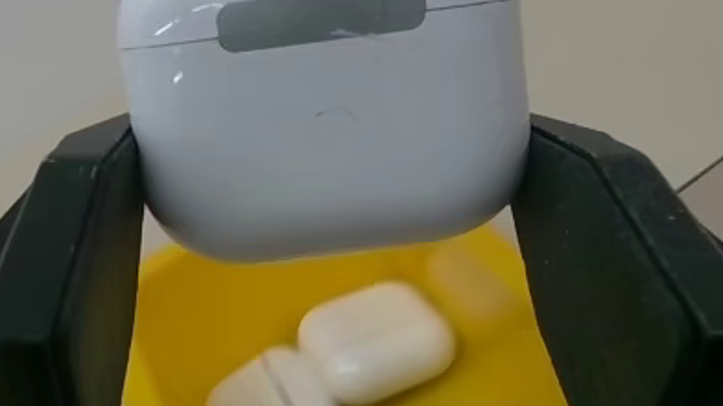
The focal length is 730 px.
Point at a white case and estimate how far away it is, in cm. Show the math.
Location: (349, 113)
Edge pixels: (129, 105), (521, 57)
Apparent size = √((521 − 129)² + (105 − 57)²) = 395 px
Actual size ≈ 4.7 cm
Distance from the camera = focal length × actual size ÷ apparent size = 730 × 4.7 ÷ 395 = 8.7 cm
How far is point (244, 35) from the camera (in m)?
0.083
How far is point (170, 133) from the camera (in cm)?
8.6
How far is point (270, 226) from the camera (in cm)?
8.8
